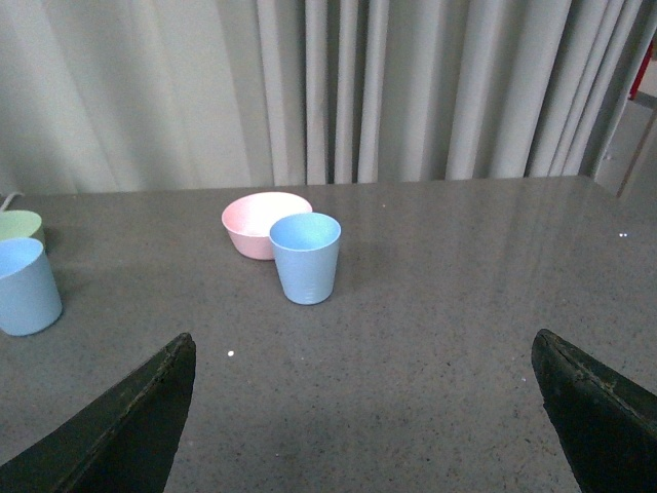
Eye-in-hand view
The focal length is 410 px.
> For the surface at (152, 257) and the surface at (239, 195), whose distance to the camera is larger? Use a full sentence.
In this photo, of the surface at (152, 257) and the surface at (239, 195), the more distant one is the surface at (239, 195).
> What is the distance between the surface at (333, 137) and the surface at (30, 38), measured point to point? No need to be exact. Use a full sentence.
From the surface at (333, 137) to the surface at (30, 38) it is 454 millimeters.
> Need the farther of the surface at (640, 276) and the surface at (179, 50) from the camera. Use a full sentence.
Of the surface at (640, 276) and the surface at (179, 50), the one sitting further away is the surface at (179, 50).
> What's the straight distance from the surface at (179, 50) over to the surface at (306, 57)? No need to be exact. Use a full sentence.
The straight-line distance between the surface at (179, 50) and the surface at (306, 57) is 184 millimeters.
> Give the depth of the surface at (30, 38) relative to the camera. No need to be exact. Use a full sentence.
The surface at (30, 38) appears at a camera distance of 571 millimeters.
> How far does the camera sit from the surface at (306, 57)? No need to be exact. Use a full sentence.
The distance from the camera to the surface at (306, 57) comes out to 593 millimeters.
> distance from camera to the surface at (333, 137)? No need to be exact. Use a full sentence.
The surface at (333, 137) lies at roughly 676 millimeters from the camera.
